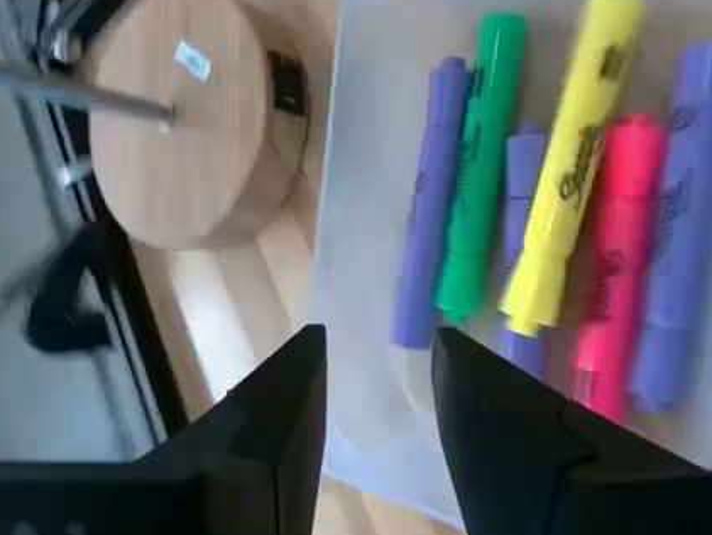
(1) Please report the distance between the lens and the markers at pixel [564, 205]. Answer in centimeters.
Solution: 18.8 centimetres.
(2) the camera and pixel [313, 398] less than 19 centimetres apart?
Solution: Yes.
(3) camera to pixel [677, 263] distance pls
Answer in centimeters.
Solution: 17.1 centimetres.
(4) is pixel [379, 442] closer than 10 centimetres to the camera
Solution: No.
(5) Which is farther away in this picture, pixel [75, 127] or pixel [471, 234]?
Solution: Pixel [75, 127].
(6) What's the distance from my viewpoint to pixel [476, 437] in centimeters?
Solution: 8.4 centimetres.
(7) Calculate the distance from pixel [476, 437] to pixel [379, 442]. Answer in centimeters.
Solution: 17.0 centimetres.
(8) Along the viewing direction, how far away is pixel [525, 33] in centimeters?
Solution: 20.5 centimetres.
